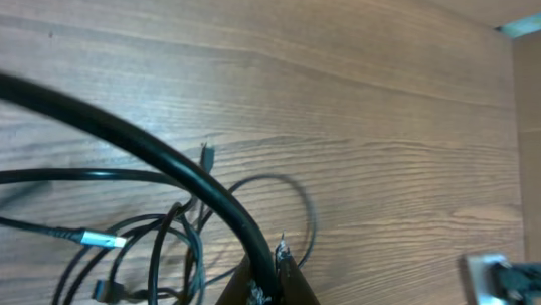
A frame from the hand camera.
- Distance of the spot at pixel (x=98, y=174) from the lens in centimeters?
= 30.9
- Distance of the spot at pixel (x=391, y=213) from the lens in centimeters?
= 49.9
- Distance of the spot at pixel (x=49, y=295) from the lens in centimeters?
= 28.5
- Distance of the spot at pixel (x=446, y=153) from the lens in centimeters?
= 57.7
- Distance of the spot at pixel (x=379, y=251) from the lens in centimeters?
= 48.2
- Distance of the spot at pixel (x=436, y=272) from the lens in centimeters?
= 54.4
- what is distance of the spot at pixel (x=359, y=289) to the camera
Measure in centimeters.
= 45.8
